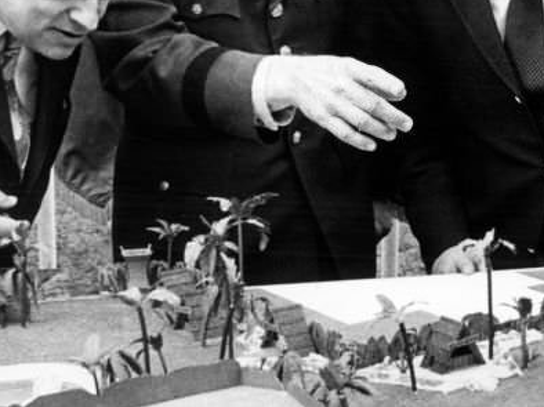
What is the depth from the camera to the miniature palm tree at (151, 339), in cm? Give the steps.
Edge pixels: (149, 287), (149, 375)
Actual size across the line of sight ≈ 17.9 cm
Apparent size = 375 − 287 = 88 px
Focal length ≈ 1400 px
Depth = focal length × actual size ÷ apparent size = 1400 × 17.9 ÷ 88 = 284.8 cm
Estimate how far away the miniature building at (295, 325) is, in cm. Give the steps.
Edge pixels: (282, 304), (305, 354)
Actual size across the line of sight ≈ 12.1 cm
Apparent size = √((305 − 282)² + (354 − 304)²) = 55 px
Depth = focal length × actual size ÷ apparent size = 1400 × 12.1 ÷ 55 = 308.0 cm
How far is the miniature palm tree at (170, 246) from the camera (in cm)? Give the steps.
Edge pixels: (170, 219), (170, 267)
Actual size across the line of sight ≈ 12.0 cm
Apparent size = 267 − 219 = 48 px
Depth = focal length × actual size ÷ apparent size = 1400 × 12.0 ÷ 48 = 350.0 cm
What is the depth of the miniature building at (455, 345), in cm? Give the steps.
Edge pixels: (419, 346), (478, 346)
Actual size across the line of sight ≈ 12.6 cm
Apparent size = 478 − 419 = 59 px
Depth = focal length × actual size ÷ apparent size = 1400 × 12.6 ÷ 59 = 299.0 cm
